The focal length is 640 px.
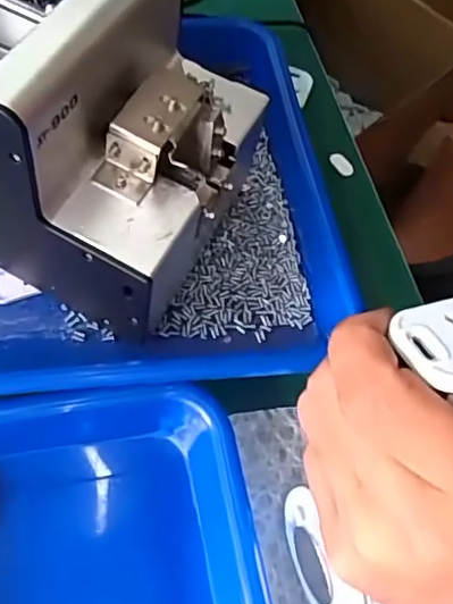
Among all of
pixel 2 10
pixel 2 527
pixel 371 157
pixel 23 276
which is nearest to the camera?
pixel 2 10

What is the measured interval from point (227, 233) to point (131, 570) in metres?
0.179

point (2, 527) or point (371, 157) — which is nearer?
point (2, 527)

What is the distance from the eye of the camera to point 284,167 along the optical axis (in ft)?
1.305

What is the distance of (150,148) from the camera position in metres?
0.264

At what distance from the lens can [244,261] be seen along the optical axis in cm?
36.3

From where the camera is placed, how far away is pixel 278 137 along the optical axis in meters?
0.407

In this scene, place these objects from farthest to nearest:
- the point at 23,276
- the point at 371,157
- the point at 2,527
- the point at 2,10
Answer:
the point at 371,157 > the point at 23,276 > the point at 2,527 > the point at 2,10

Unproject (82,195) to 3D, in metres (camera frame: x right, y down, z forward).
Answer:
(-0.063, -0.047, 0.270)

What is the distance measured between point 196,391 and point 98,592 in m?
0.097

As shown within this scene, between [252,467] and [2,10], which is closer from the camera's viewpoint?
[2,10]

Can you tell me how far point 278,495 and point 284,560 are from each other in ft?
0.086

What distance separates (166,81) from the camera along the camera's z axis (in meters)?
0.281

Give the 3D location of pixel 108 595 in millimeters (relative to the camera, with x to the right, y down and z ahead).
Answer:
(-54, 129, 298)

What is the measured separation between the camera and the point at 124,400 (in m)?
0.301

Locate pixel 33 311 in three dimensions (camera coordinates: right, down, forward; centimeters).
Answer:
(-10.2, 0.5, 33.1)

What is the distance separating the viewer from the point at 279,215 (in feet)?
1.244

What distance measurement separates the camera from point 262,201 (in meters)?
0.382

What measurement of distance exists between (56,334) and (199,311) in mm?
77

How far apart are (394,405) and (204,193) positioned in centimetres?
14.0

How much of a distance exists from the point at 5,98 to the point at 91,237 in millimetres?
75

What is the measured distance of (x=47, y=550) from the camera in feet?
0.970

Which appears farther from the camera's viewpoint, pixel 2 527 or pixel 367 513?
pixel 2 527
